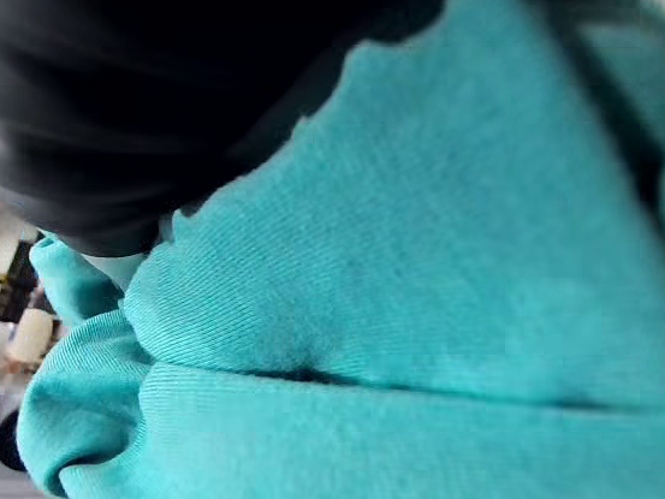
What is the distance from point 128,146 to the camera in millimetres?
54

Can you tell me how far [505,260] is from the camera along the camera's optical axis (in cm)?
4.8

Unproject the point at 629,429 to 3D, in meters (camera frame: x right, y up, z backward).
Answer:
(0.036, -0.022, -0.043)

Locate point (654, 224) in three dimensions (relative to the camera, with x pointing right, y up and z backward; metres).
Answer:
(0.038, 0.003, -0.044)

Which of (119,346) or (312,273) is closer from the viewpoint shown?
(312,273)

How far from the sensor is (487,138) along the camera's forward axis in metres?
0.046

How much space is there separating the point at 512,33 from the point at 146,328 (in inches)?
2.74

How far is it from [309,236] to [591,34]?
1.56 inches

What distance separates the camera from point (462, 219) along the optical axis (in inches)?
1.90

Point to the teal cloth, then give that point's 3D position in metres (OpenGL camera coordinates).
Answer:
(403, 330), at (0.011, -0.012, -0.053)

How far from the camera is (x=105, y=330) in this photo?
3.34 inches

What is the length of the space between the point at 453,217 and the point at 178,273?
0.143 ft

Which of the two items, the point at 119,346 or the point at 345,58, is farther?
the point at 119,346

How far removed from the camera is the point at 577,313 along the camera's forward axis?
46mm

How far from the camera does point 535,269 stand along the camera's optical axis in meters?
0.048

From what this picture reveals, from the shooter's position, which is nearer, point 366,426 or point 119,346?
point 366,426

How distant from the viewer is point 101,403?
3.11 inches

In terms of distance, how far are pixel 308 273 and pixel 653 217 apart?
0.043 meters
